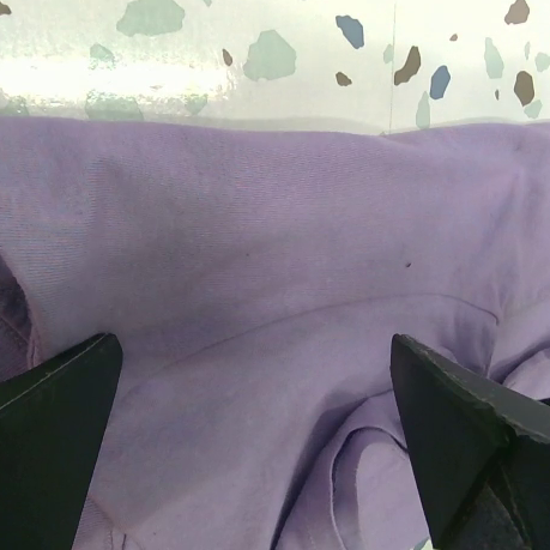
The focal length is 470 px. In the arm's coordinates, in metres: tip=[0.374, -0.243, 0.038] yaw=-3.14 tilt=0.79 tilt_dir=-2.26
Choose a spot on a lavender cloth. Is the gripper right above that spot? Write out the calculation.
Lavender cloth: pixel (255, 265)
Going straight down, the gripper lands at: (222, 322)
Offset right in the image: about 0.012 m
Offset up in the image: about 0.019 m
Image right, in the arm's axes = (cos(yaw), sin(yaw)) = (cos(-3.14), sin(-3.14)) = (-1.000, -0.002)
Image up, in the arm's axes = (-sin(yaw), cos(yaw)) = (0.002, -1.000)
Move = offset right * image right + offset up * image up = 0.012 * (-1.000, -0.002) + 0.019 * (0.002, -1.000) = (-0.012, -0.019) m
Target = tip + move = (0.374, -0.243) + (-0.012, -0.019) = (0.362, -0.262) m
Length of the move = sqrt((-0.012)^2 + (-0.019)^2) = 0.022 m
Lined up (within 0.02 m)? 0.022 >= 0.02, so no
